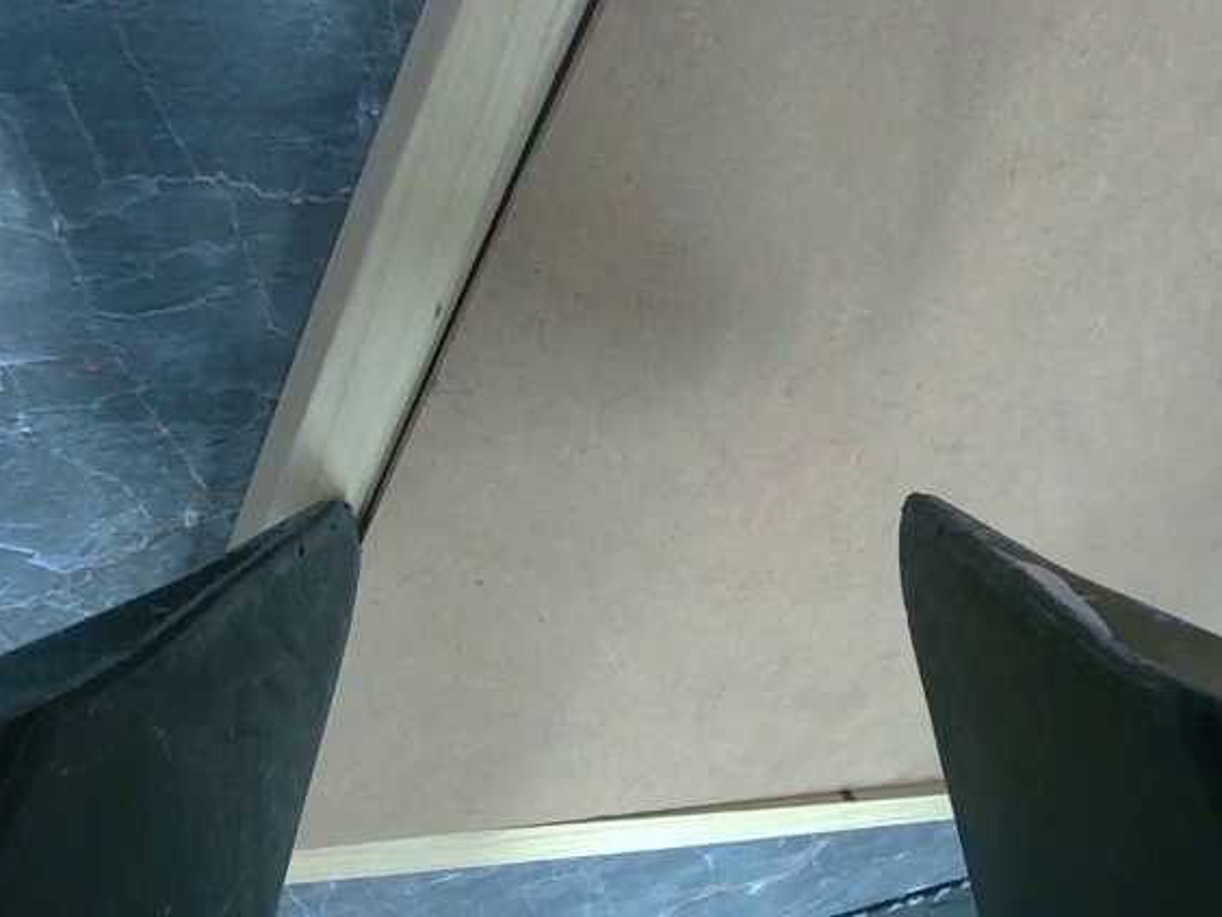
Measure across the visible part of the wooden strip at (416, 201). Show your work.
Real span ~ 1.9 cm
Edge pixels: (361, 178), (489, 231)
Span in the image = sqrt((489 - 361)**2 + (231 - 178)**2) = 139 px
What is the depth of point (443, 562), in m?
0.174
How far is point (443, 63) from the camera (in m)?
0.120
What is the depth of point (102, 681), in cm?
7.9
